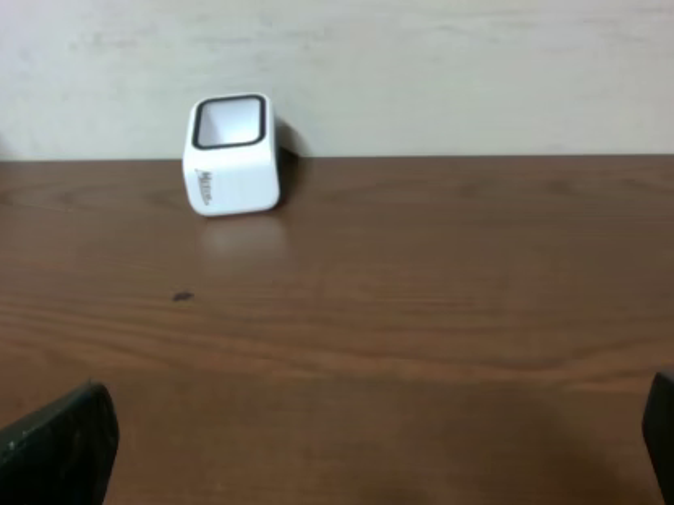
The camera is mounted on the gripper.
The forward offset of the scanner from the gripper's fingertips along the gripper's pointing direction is 0.40 m.
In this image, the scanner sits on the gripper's left.
